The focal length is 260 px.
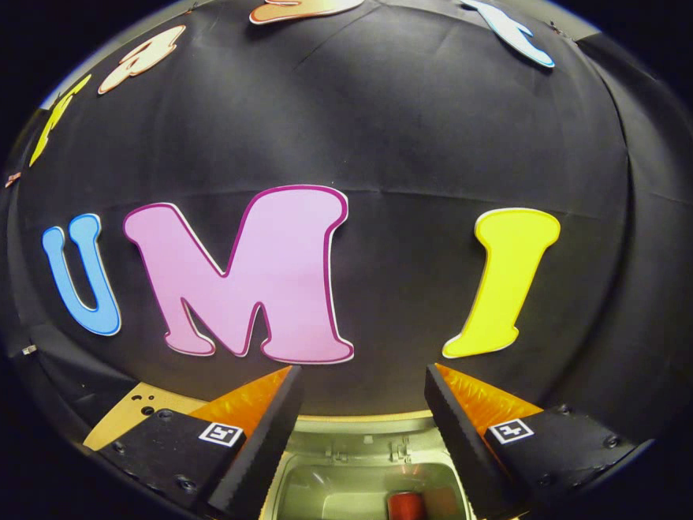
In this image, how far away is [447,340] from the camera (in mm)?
361

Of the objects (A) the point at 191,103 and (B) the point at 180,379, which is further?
(B) the point at 180,379

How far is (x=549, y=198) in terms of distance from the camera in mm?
272

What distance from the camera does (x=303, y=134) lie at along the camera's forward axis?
0.25 metres

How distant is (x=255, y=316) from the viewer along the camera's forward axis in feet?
1.11

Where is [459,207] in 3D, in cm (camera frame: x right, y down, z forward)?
(13.6, -7.3, 28.1)

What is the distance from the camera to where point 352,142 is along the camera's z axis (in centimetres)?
25.8

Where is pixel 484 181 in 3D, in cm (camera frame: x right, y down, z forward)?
(17.0, -11.1, 26.9)

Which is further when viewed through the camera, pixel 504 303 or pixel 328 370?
pixel 328 370

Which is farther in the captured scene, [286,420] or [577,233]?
[577,233]

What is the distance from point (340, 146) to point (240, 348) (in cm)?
36.3

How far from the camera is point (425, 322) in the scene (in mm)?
345

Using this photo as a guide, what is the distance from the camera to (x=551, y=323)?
14.16 inches

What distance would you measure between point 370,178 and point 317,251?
4.50 inches

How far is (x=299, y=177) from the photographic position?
272 mm

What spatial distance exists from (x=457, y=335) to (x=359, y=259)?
8.45 inches

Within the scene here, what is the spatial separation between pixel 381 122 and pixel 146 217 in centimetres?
34.7
